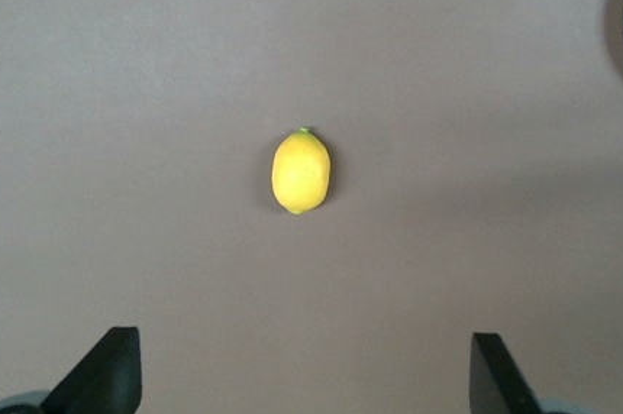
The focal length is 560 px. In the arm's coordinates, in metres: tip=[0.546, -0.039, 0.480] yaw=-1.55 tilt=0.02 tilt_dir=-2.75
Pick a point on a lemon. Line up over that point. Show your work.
Lemon: at (300, 159)
Going straight down, the gripper lands at: (330, 164)
Offset right in the image ≈ -0.031 m
Offset up in the image ≈ 0.009 m
Image right, in the arm's axes = (cos(yaw), sin(yaw)) = (cos(-1.55), sin(-1.55)) = (0.021, -1.000)
Image up, in the arm's axes = (-sin(yaw), cos(yaw)) = (1.000, 0.021)
Move = offset right · image right + offset up · image up = -0.031 · (0.021, -1.000) + 0.009 · (1.000, 0.021) = (0.008, 0.031) m
New position = tip + move = (0.546, -0.039) + (0.008, 0.031) = (0.554, -0.008) m
Length of the move = √(0.008² + 0.031²) = 0.032 m
Lined up to begin with (within 0.02 m)? 0.032 ≥ 0.02, so no
